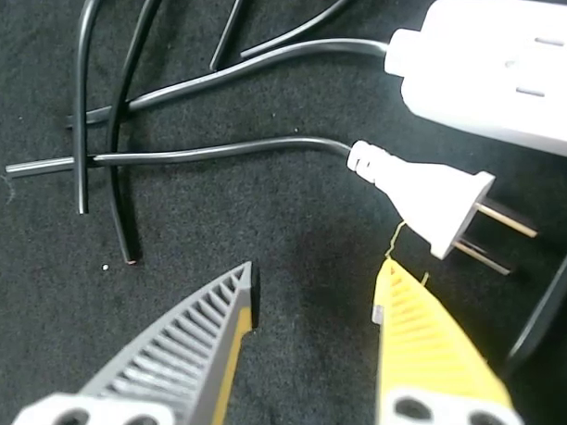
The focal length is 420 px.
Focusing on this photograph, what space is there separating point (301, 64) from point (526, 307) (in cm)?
9.9

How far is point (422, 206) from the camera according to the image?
114 mm

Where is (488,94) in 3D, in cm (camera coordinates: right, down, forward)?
(5.0, -2.9, 10.4)

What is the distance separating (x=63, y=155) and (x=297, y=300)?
0.374ft

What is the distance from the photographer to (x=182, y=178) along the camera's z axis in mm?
153

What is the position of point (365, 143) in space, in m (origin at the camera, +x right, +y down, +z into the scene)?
(0.025, -0.021, 0.127)

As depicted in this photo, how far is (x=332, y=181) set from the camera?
5.31 inches

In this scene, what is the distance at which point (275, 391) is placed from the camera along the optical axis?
13.9 centimetres

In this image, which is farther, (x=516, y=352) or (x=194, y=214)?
(x=194, y=214)

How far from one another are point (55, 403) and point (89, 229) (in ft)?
0.343

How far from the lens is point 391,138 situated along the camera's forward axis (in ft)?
0.424

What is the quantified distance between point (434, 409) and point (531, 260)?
0.063 m

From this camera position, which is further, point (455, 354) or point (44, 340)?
point (44, 340)

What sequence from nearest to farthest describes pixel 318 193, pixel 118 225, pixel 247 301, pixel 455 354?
pixel 455 354 → pixel 247 301 → pixel 318 193 → pixel 118 225

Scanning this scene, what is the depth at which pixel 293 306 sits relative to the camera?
0.138 meters

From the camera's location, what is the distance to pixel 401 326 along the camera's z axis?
99 millimetres

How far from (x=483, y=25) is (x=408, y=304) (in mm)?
71

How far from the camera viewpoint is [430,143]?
4.95 inches

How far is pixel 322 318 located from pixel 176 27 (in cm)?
11.6

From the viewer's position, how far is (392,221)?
0.422ft

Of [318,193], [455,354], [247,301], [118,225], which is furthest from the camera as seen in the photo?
[118,225]

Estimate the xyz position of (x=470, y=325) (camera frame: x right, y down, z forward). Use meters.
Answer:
(0.053, 0.032, 0.121)
